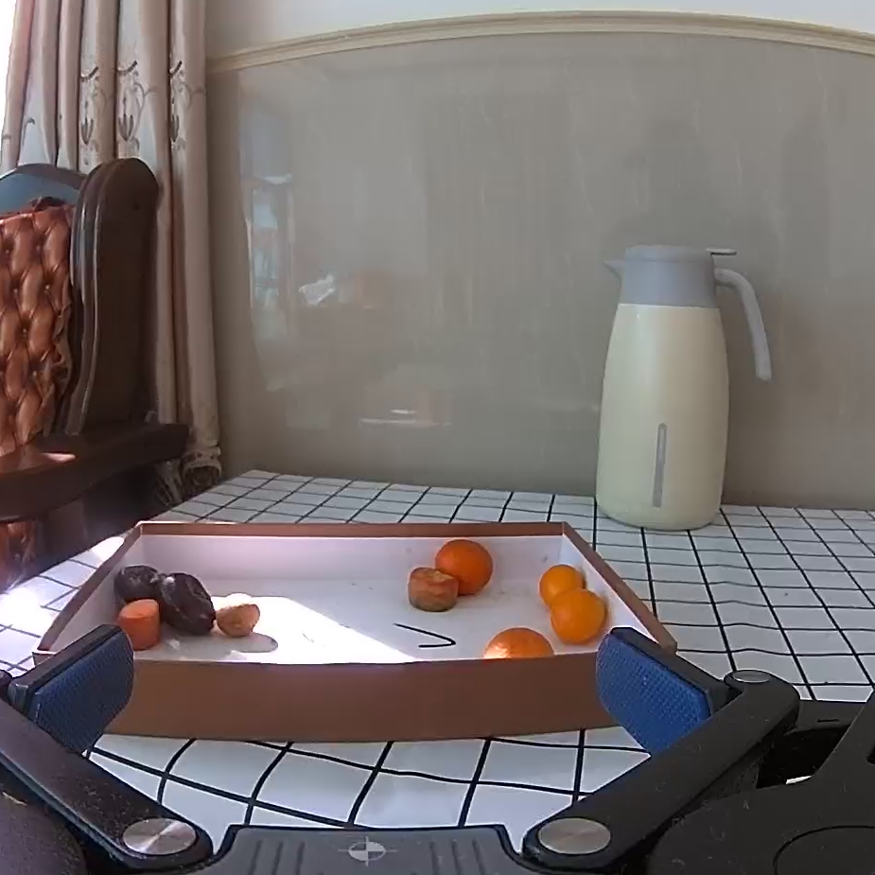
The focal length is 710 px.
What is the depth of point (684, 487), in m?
0.623
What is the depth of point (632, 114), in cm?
68.9
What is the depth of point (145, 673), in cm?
31.9
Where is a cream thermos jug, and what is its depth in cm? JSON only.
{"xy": [664, 409], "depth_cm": 61.6}
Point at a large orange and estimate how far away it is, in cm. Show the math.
Pixel: (460, 558)
Edge pixels: (447, 542), (485, 586)
Size in the image = sqrt((485 - 447)^2 + (586 - 542)^2) = 58 px
Real size ≈ 4.2 cm
Distance = focal length * real size / size in the image = 710 * 4.2 / 58 = 51.4 cm
